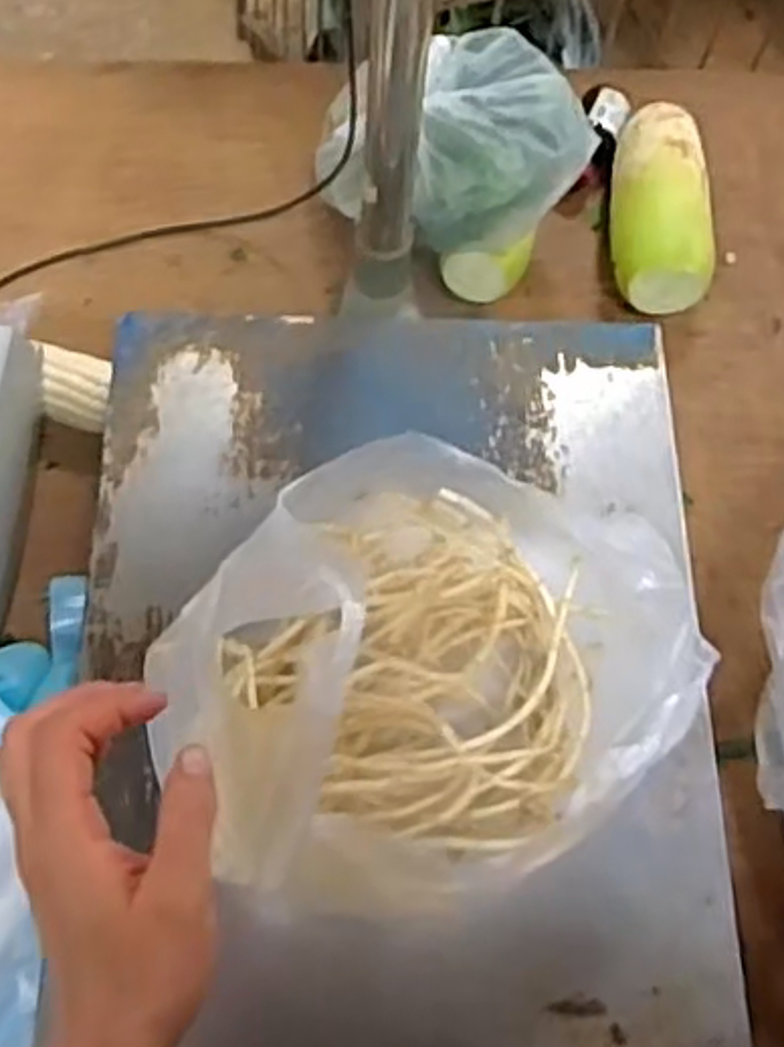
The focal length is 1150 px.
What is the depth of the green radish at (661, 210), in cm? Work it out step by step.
Opposite edges: (649, 103), (668, 316)
True size: about 18.2 cm
Apparent size = sqrt((668 - 649)^2 + (316 - 103)^2) = 214 px
Distance = focal length * true size / apparent size = 1150 * 18.2 / 214 = 97.8 cm
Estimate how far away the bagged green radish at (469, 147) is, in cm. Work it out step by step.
Opposite edges: (331, 103), (532, 244)
True size: about 20.3 cm
Apparent size = sqrt((532 - 331)^2 + (244 - 103)^2) = 246 px
Distance = focal length * true size / apparent size = 1150 * 20.3 / 246 = 94.9 cm
